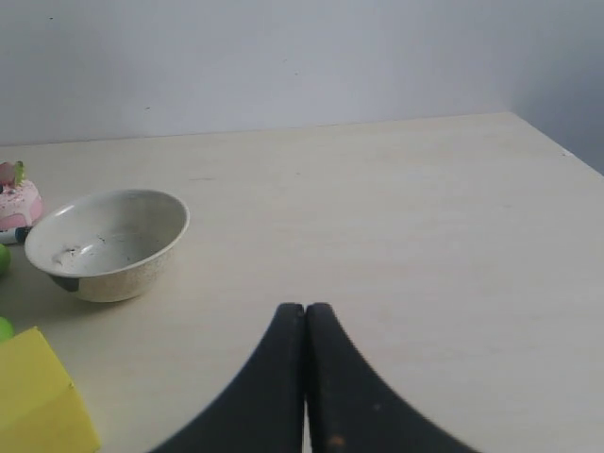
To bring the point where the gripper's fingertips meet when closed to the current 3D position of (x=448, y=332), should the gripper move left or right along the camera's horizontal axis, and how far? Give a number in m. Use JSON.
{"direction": "right", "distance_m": 0.109}

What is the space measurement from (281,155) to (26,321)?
344mm

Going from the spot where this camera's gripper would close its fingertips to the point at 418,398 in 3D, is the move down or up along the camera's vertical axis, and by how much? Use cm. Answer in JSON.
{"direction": "down", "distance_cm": 9.0}

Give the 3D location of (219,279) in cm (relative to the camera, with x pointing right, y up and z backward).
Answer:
(-7.0, -6.2, -40.6)

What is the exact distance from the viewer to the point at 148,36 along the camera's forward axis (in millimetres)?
586

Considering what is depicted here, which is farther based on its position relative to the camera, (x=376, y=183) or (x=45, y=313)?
(x=376, y=183)

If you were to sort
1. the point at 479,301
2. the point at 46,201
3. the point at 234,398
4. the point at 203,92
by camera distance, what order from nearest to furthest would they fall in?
the point at 234,398 < the point at 479,301 < the point at 46,201 < the point at 203,92

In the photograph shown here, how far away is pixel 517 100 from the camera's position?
69.3 centimetres

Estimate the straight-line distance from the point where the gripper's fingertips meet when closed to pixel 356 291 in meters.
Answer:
0.28

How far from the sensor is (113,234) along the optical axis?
43.6cm

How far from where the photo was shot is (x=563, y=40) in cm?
64.4

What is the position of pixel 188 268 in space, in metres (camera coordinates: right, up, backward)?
(-0.101, -0.054, -0.419)

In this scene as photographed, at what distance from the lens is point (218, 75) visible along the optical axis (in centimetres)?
62.2

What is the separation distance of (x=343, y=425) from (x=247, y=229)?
1.328 feet

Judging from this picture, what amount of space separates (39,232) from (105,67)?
0.30 m

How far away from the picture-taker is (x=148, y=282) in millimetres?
369

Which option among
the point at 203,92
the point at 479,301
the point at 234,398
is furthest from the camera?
the point at 203,92

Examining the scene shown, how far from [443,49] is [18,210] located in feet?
1.79

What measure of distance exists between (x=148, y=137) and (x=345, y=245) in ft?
1.21

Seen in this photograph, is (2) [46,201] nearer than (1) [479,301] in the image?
No

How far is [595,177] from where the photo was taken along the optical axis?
539 millimetres

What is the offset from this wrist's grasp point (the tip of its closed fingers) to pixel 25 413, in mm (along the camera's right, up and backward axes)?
(-138, -68, -113)

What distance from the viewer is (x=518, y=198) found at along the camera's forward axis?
503mm

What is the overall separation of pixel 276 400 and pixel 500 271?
0.38 metres

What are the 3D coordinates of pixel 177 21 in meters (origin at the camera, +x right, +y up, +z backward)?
(-0.151, 0.231, -0.578)

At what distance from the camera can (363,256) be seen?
16.86 inches

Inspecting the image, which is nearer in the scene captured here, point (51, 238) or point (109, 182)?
point (51, 238)
